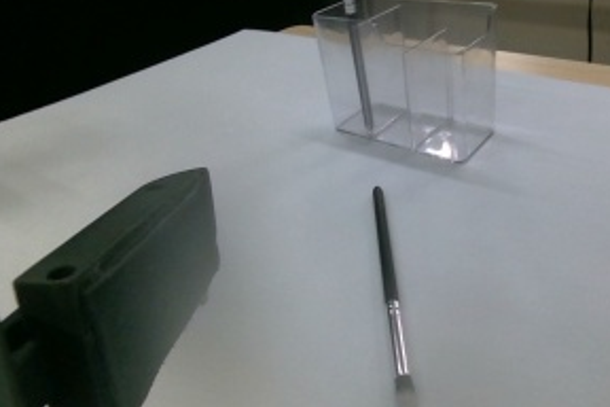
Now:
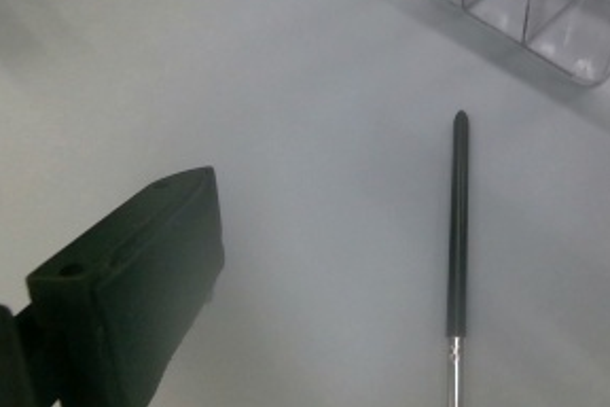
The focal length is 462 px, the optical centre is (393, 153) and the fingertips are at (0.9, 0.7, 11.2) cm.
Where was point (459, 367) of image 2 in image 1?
[400, 317]
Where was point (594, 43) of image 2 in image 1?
[456, 142]
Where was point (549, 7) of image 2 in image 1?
[425, 131]
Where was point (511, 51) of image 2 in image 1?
[406, 156]
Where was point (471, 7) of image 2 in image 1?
[375, 137]
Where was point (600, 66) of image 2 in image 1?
[462, 151]
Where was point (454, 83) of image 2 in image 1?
[370, 175]
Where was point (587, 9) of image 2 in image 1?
[450, 128]
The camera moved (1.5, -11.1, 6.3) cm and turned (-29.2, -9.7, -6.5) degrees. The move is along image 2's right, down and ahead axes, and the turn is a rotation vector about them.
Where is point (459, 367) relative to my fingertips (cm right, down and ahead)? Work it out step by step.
Match in image 1: (400, 317)
Lens distortion: small
With the camera's turn undone = (400, 317) rotated by (29.2, 9.7, 6.5) degrees = (474, 79)
Parallax in y = 79 - 367 = -288 px
Pixels from centre = 79 - 153 = -74 px
Depth = (focal length * move down - pixels from centre * move ahead) / parallax = (462 * (-11.1) - (-74) * 6.3) / (-288) = (-5128.2 - (-466.2)) / (-288) = -4662 / (-288) = 16.2 cm
Right of the camera = (x - centre x) * depth / focal length = (459 - 393) * 16.2 / 462 = 2.3 cm
Down from the camera = (y - centre y) * depth / focal length = (367 - 153) * 16.2 / 462 = 7.5 cm
Offset = (right, down, depth) - fingertips = (2.3, 7.5, 16.2) - (0.9, 0.7, 11.2) = (1.4, 6.8, 5.0) cm
Is that point where the fingertips would close? no
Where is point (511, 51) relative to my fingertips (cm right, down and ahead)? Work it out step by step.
Match in image 1: (406, 156)
Lens distortion: small
With the camera's turn undone = (406, 156) rotated by (29.2, 9.7, 6.5) degrees = (509, -97)
Parallax in y = -97 - 51 = -148 px
Pixels from centre = -97 - 153 = -250 px
Depth = (focal length * move down - pixels from centre * move ahead) / parallax = (462 * (-11.1) - (-250) * 6.3) / (-148) = (-5128.2 - (-1575)) / (-148) = -3553.2 / (-148) = 24.0 cm
Right of the camera = (x - centre x) * depth / focal length = (511 - 393) * 24.0 / 462 = 6.1 cm
Down from the camera = (y - centre y) * depth / focal length = (51 - 153) * 24.0 / 462 = -5.3 cm
Offset = (right, down, depth) - fingertips = (6.1, -5.3, 24.0) - (0.9, 0.7, 11.2) = (5.2, -6.0, 12.8) cm
Is that point where the fingertips would close? no
